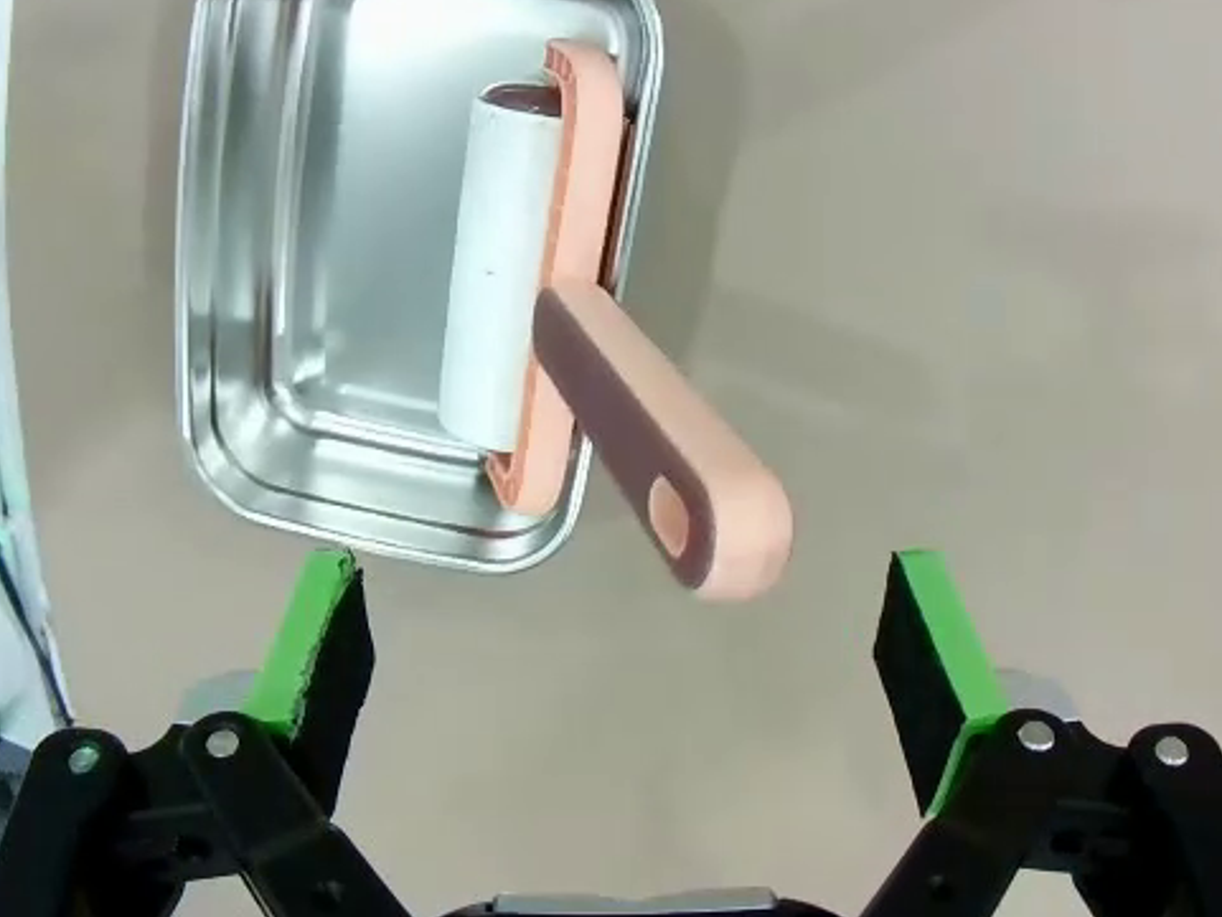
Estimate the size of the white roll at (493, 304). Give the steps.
Real size ≈ 10.3 cm
Endpoints: (476, 443), (520, 88)
Apparent size = √((520 - 476)² + (443 - 88)²) = 358 px
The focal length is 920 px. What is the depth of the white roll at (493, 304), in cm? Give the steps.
Distance = focal length × real size / apparent size = 920 × 10.3 / 358 = 26.5 cm
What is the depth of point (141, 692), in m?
0.378
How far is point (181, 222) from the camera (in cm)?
23.8
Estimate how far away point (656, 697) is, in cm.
35.8
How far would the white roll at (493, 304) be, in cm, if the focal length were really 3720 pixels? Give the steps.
Distance = focal length × real size / apparent size = 3720 × 10.3 / 358 = 107.0 cm
